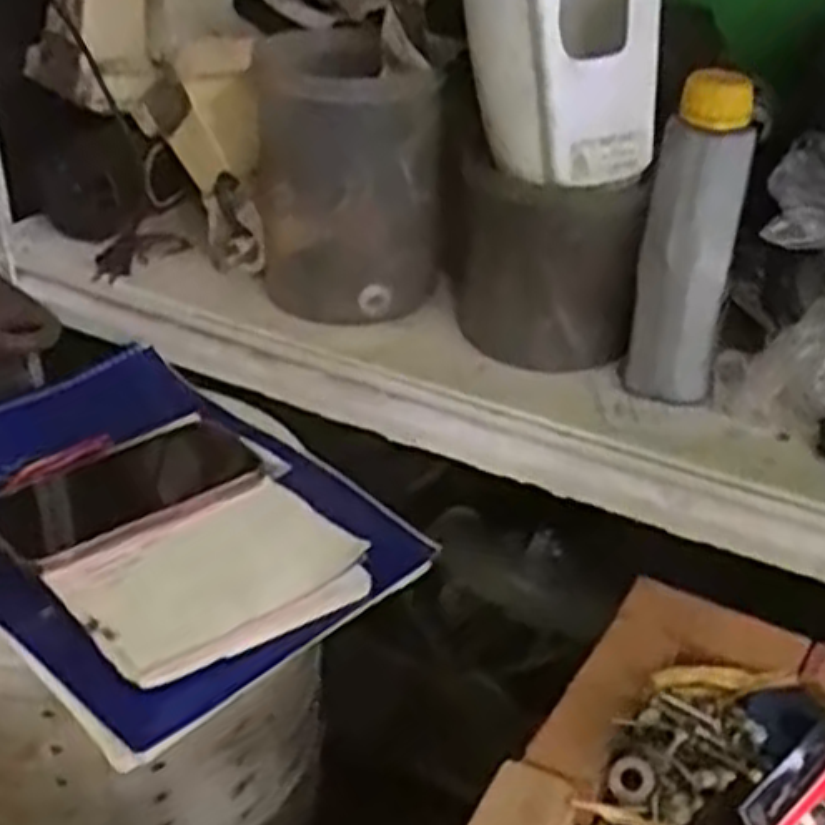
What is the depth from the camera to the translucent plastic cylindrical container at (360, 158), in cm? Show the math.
Edge pixels: (347, 28), (347, 324)
Real size across the view: about 22.0 cm
Apparent size = 324 - 28 = 296 px
Focal length: about 1110 px
Distance from the camera = focal length * real size / apparent size = 1110 * 22.0 / 296 = 82.5 cm
